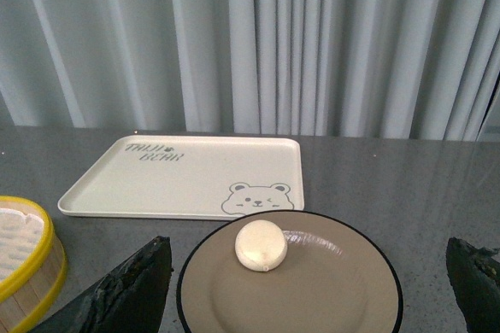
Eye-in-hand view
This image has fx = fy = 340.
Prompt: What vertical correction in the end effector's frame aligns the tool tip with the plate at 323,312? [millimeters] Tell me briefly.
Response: Move the gripper 228 mm down.

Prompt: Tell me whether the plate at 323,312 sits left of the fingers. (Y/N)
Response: N

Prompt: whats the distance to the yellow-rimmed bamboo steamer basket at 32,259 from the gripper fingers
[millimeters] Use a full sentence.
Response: From the fingertips, the distance to the yellow-rimmed bamboo steamer basket at 32,259 comes to 357 mm.

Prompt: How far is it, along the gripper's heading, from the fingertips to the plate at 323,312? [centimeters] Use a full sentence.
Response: Measured along the approach axis, the fingertips are short of the plate at 323,312 by 15.1 cm.

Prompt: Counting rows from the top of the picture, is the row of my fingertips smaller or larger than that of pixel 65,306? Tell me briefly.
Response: The row number is smaller for the fingertips.

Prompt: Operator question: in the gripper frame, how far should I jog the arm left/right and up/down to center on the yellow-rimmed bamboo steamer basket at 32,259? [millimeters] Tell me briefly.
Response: The gripper should go 254 mm left and 180 mm down.

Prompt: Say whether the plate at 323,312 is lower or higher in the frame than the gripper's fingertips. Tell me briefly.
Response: The plate at 323,312 is lower in the frame.

